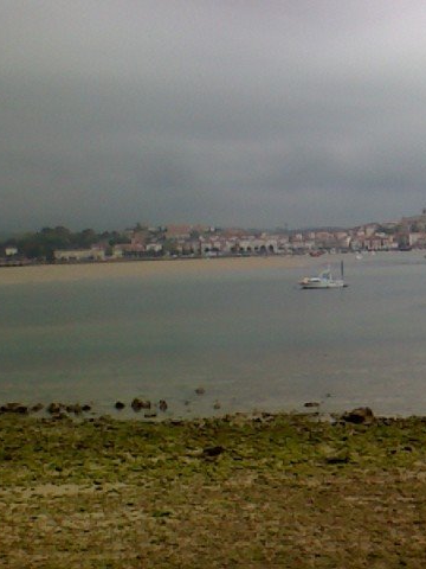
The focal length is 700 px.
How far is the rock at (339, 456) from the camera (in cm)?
1000.8
